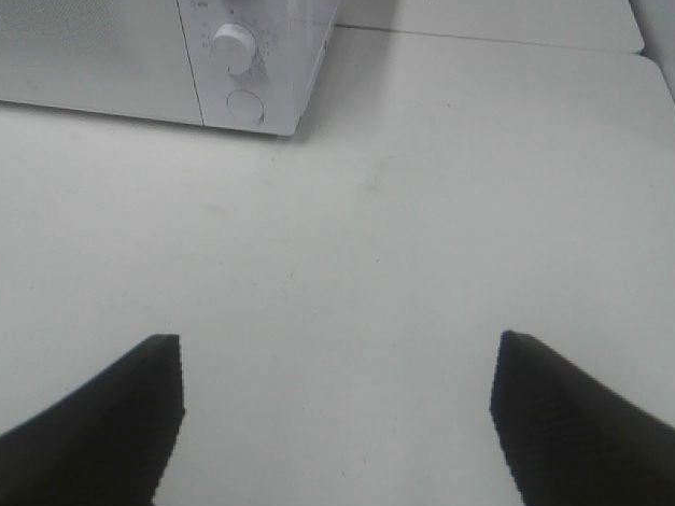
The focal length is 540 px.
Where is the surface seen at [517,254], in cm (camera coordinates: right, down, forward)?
(15.3, 0.1, 45.9)

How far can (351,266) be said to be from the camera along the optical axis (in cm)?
44.8

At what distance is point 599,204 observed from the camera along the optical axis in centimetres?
49.8

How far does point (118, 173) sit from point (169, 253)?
0.117 meters

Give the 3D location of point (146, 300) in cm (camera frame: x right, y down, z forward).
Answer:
(-14.9, 3.7, 42.5)

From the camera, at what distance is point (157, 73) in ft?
1.626

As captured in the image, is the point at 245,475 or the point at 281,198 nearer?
the point at 245,475

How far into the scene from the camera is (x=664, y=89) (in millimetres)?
615

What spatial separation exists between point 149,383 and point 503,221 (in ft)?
1.401

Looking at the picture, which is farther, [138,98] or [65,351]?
[138,98]

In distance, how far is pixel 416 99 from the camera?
0.595 m

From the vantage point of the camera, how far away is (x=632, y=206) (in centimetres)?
49.8

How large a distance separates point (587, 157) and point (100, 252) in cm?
46.6

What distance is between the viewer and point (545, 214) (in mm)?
488

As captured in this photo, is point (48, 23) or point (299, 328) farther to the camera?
point (48, 23)

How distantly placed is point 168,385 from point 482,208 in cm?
42.2

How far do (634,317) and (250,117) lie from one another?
14.72 inches

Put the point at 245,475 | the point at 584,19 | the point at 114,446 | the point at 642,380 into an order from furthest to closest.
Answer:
the point at 584,19, the point at 642,380, the point at 245,475, the point at 114,446

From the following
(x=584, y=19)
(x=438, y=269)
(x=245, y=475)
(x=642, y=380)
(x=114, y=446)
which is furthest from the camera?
(x=584, y=19)

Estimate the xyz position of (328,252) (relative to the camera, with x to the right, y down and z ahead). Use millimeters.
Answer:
(-7, -1, 457)

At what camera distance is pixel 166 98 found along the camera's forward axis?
51.6 centimetres

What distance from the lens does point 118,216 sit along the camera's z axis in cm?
48.0

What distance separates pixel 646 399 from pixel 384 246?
8.65 inches
